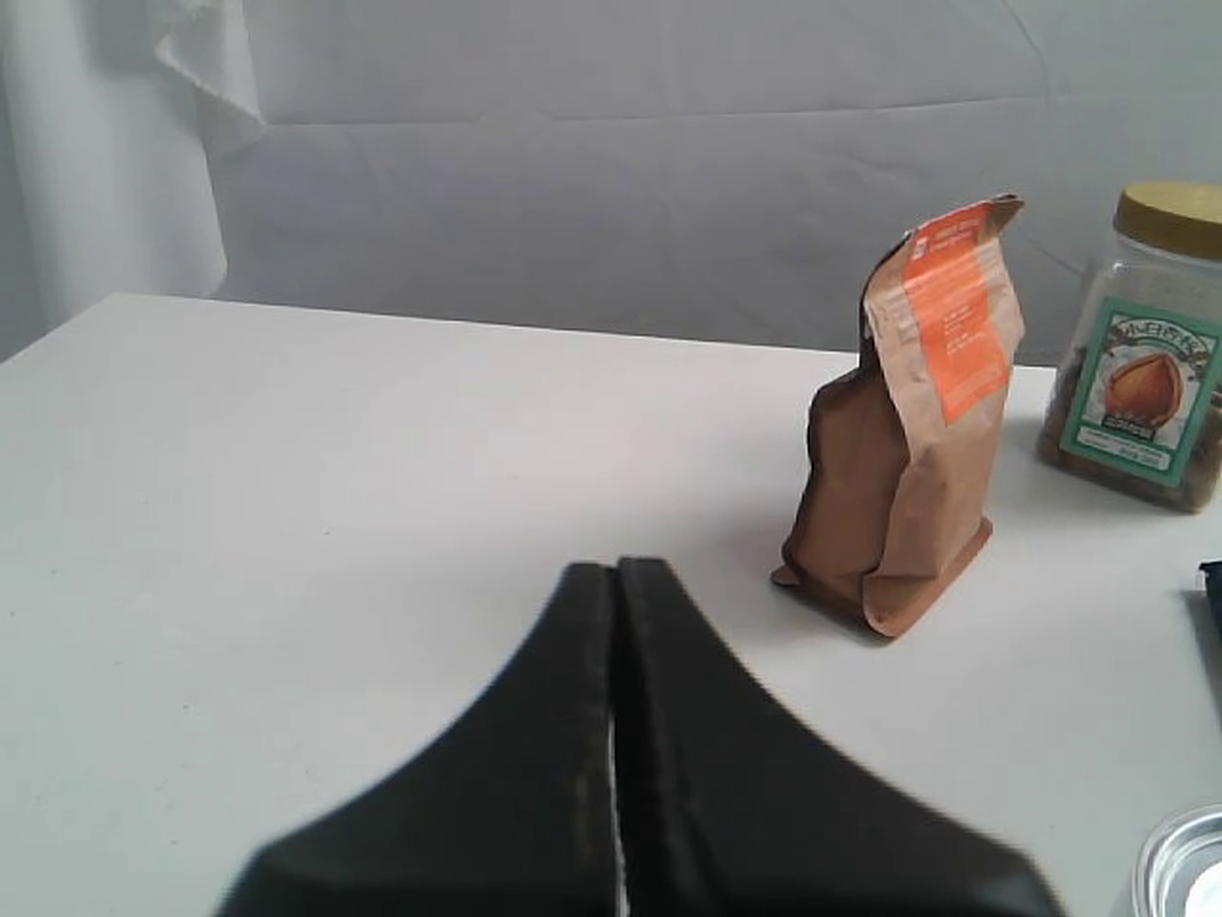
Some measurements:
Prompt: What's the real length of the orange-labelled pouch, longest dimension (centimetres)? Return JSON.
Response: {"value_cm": 17.6}

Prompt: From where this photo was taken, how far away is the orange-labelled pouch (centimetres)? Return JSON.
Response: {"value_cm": 35.9}

